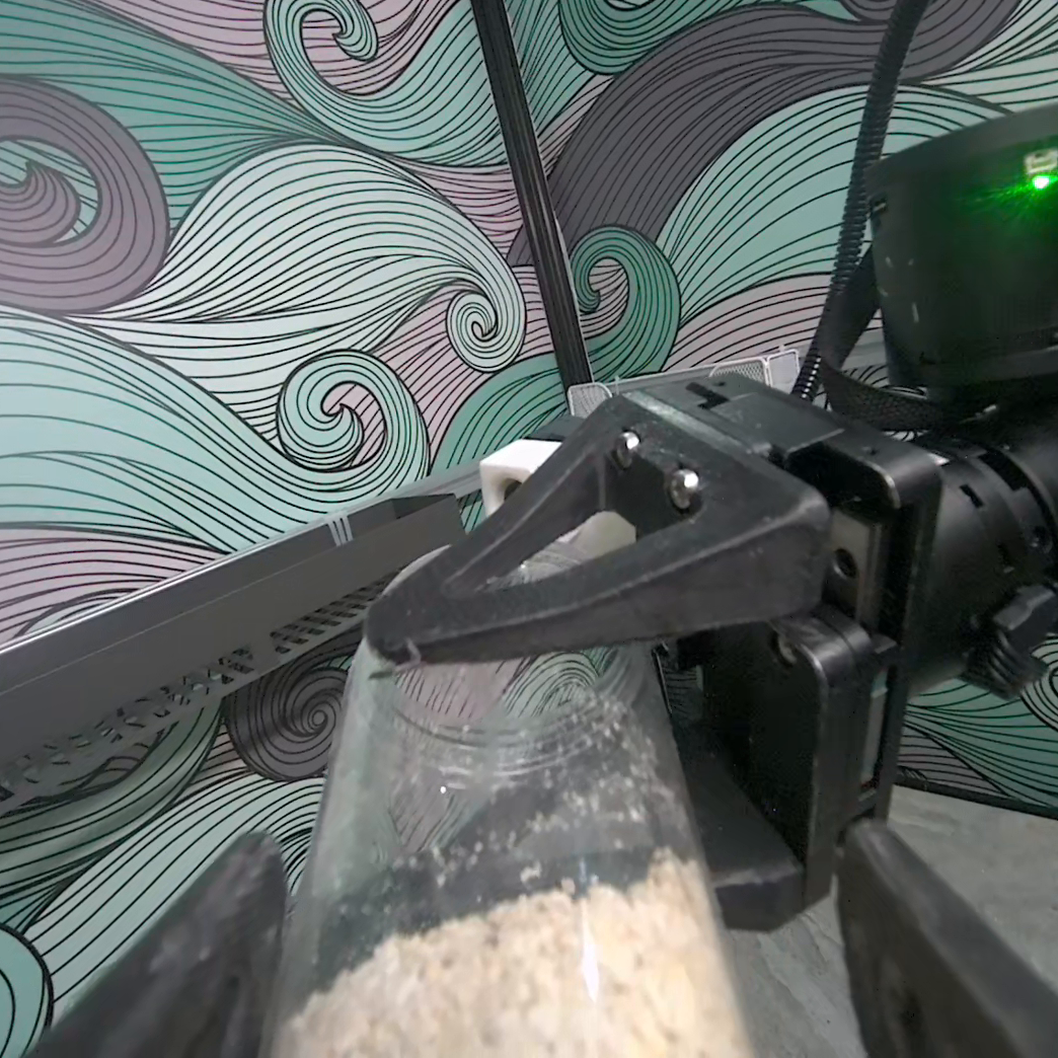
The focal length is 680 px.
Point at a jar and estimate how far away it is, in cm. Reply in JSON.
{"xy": [506, 916], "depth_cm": 8.3}
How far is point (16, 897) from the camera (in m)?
0.494
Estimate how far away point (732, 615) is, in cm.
11.6
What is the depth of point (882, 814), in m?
0.149
